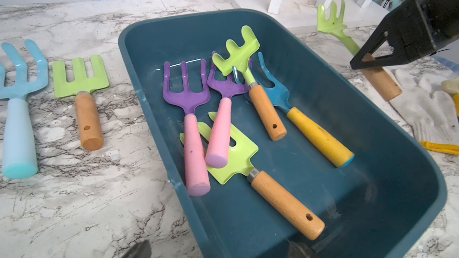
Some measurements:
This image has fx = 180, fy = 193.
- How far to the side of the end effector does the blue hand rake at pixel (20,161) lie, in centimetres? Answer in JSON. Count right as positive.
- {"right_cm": -19.8}
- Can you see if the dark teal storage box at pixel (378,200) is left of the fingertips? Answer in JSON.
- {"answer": false}
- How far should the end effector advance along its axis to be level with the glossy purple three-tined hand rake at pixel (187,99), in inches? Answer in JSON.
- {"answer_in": 8.0}
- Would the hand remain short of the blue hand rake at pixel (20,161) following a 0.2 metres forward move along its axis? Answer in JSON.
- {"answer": false}
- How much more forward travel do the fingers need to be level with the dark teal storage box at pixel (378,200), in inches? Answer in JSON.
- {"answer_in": 3.9}
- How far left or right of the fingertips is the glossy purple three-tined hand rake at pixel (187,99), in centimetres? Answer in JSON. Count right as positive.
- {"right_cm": -4.4}
